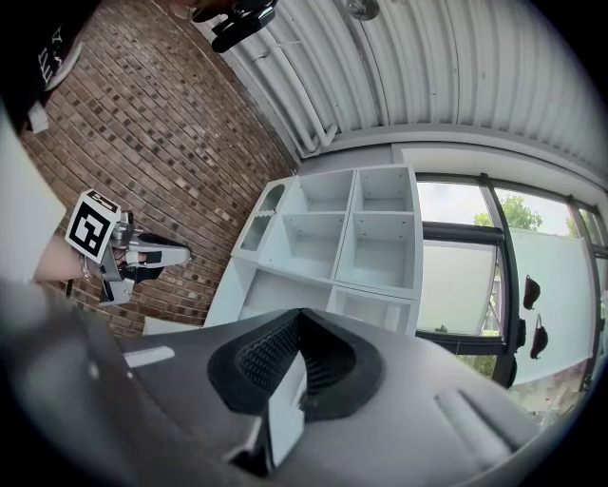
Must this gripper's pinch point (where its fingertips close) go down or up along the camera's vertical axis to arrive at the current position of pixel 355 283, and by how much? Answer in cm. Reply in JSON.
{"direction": "down", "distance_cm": 10.0}

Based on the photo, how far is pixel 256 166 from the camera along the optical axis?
112.0 centimetres

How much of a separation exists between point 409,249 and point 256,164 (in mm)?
1233

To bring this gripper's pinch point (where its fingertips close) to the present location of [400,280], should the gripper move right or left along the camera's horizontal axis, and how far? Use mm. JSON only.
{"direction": "right", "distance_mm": 476}

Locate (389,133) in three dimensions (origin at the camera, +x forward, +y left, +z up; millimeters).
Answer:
(1050, -828, 997)

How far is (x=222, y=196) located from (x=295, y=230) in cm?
56.7

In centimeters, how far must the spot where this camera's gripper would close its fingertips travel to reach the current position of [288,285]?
84.9

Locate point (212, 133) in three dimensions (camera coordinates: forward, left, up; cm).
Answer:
(75.2, 60.8, 71.8)

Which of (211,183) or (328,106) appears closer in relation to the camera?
(211,183)

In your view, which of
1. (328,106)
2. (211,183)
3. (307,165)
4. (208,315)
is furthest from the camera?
(307,165)

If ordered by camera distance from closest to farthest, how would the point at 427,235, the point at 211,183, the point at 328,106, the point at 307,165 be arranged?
the point at 211,183, the point at 427,235, the point at 328,106, the point at 307,165

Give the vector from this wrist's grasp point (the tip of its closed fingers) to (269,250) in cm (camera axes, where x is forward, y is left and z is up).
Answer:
(66.8, 17.2, -0.8)

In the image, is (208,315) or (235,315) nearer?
(208,315)

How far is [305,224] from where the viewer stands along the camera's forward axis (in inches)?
33.41

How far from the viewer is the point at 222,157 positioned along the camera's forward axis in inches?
33.72

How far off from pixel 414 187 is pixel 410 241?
24.0 centimetres

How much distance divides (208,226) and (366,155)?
59.53 inches

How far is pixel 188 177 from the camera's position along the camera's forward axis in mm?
694

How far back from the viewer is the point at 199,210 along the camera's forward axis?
78.1cm

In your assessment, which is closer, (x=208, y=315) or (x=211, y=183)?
(x=208, y=315)

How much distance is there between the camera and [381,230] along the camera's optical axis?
646mm

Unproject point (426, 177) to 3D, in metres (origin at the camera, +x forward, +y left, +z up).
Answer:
(1.146, -1.281, 0.642)

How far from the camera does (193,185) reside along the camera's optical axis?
2.384ft

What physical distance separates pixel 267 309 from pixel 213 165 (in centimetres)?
104.0

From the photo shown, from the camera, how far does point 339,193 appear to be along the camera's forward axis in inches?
37.06

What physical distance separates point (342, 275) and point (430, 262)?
913mm

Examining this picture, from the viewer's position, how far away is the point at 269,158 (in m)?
1.22
